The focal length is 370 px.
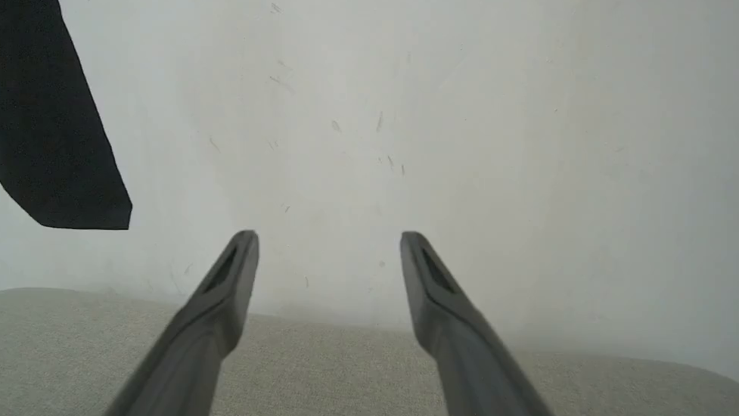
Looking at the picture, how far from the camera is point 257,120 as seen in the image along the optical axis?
0.525 metres

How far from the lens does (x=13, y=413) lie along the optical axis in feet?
1.004

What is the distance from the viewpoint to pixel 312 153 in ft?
1.727

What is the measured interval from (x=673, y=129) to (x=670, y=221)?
11.4 cm

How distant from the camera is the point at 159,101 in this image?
545mm

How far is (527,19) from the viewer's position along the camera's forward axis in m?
0.430

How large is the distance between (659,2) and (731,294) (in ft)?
1.220

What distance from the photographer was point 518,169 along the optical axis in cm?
48.7

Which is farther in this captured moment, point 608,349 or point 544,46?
point 608,349

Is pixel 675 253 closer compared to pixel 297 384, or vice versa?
pixel 297 384

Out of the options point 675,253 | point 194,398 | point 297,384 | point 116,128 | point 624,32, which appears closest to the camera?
point 194,398

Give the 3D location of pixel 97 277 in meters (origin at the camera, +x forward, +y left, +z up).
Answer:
(0.690, 0.542, -0.141)

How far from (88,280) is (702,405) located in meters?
0.945

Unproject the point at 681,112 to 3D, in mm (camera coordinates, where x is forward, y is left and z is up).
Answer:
(441, -349, 108)

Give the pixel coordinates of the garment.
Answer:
(16,90)

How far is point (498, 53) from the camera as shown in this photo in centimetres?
44.6

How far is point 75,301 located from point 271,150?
372 mm

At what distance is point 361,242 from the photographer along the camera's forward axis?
559mm
